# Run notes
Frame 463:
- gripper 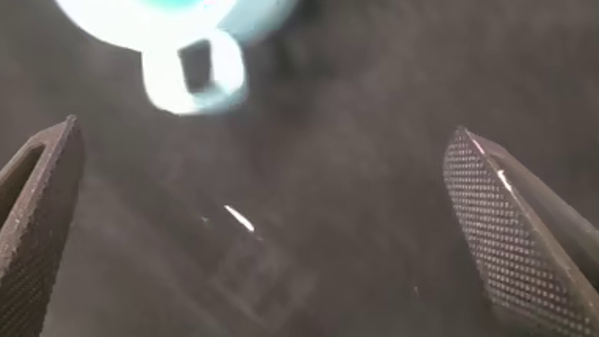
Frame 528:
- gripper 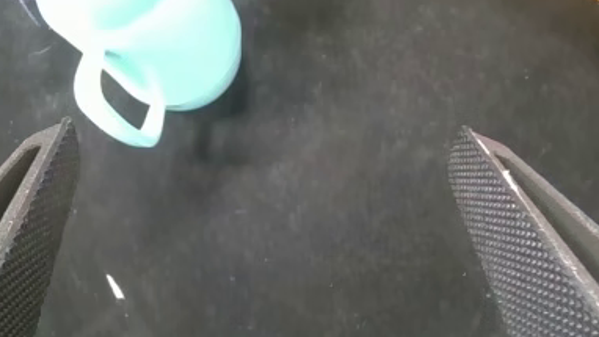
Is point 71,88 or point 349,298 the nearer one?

Point 349,298.

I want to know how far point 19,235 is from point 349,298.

Roughly 0.179 metres.

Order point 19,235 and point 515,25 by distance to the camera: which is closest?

Point 19,235.

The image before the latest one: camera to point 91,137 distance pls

Roughly 0.298 metres.

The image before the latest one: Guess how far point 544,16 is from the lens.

Roughly 0.225 metres.

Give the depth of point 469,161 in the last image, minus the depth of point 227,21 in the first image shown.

-0.070 metres.

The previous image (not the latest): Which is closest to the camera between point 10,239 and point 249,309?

Point 10,239.

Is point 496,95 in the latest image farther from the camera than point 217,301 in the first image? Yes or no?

No.

